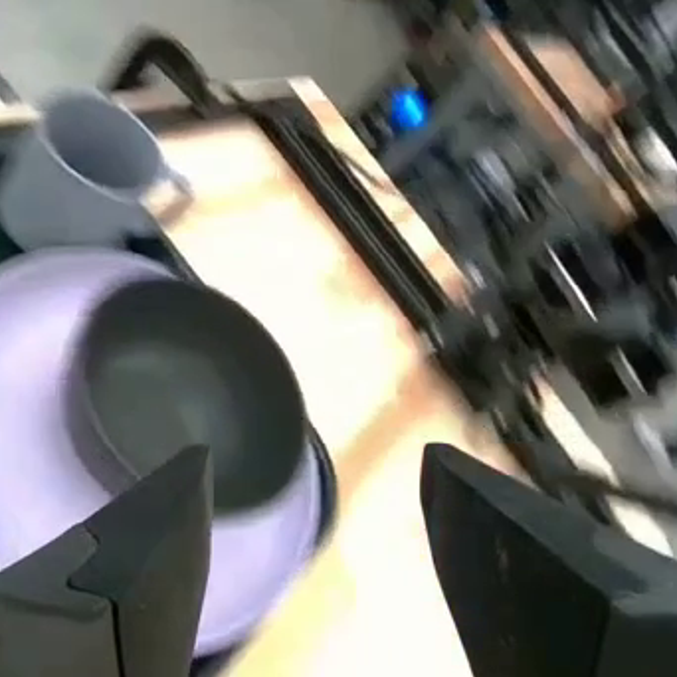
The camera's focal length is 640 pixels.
| remaining gripper advance to the bowl at (193, 386) | 0.292 m |
| TCP lateral offset to the bowl at (193, 386) | left 0.059 m |
